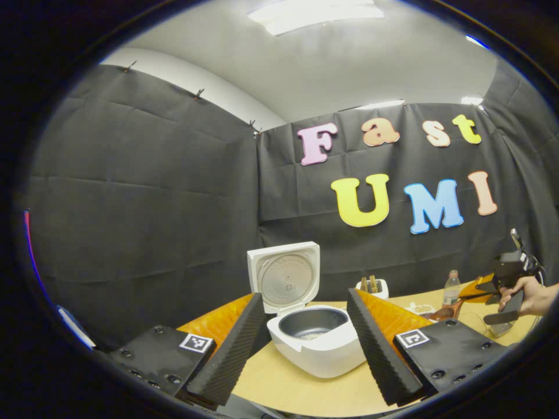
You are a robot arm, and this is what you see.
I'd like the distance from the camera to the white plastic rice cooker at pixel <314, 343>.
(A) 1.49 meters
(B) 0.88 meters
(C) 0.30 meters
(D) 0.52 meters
C
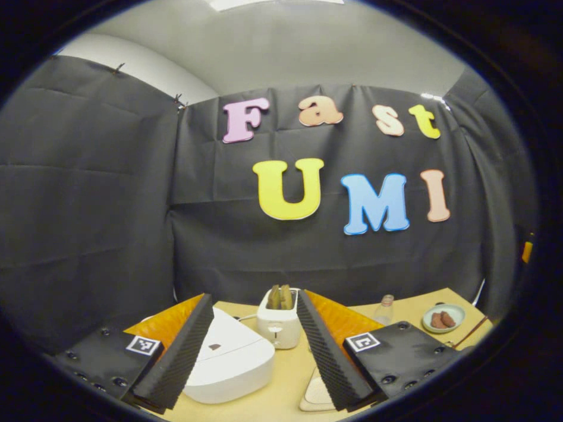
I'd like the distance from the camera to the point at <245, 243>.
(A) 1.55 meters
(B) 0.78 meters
B
